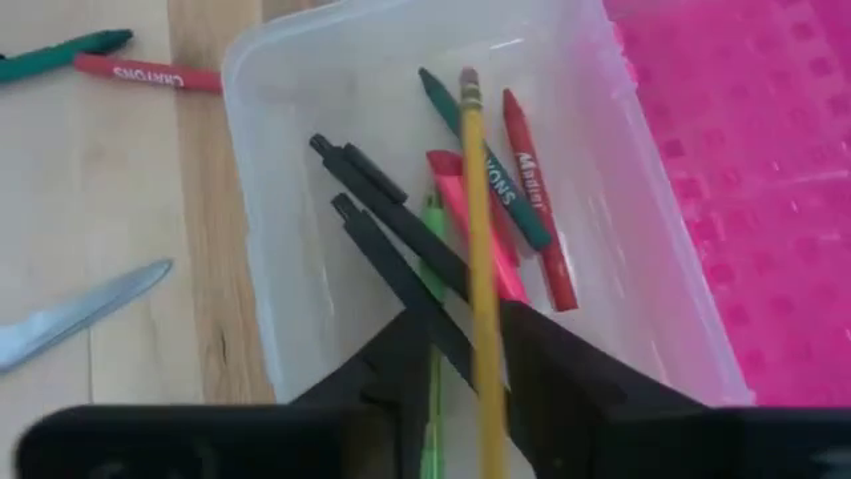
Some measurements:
- How far ahead of your fingertips is the red crayon at (556, 273), counting only the way the gripper faces?
- 1.9in.
- Checking alignment with the red crayon at (556, 273): does the arm go left or right?
- Right.
- Tell me how far the end effector's fingertips are from the green pen at (48, 59).
- 8.7in.
